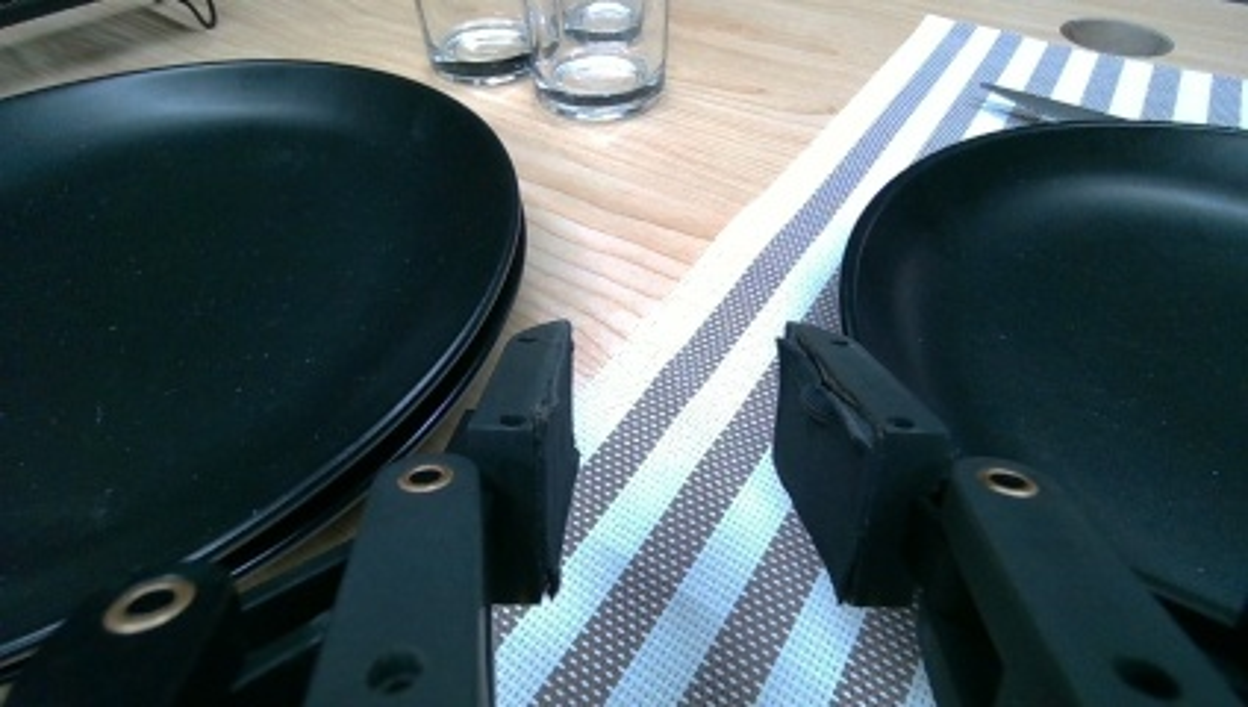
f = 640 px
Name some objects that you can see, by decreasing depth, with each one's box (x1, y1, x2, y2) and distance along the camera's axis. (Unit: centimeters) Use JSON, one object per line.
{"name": "clear drinking glass", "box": [530, 0, 668, 121], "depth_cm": 24.7}
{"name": "black plate", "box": [842, 124, 1248, 625], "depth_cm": 17.6}
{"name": "black plate", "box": [0, 62, 524, 657], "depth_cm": 17.0}
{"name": "striped placemat", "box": [494, 18, 1248, 707], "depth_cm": 13.3}

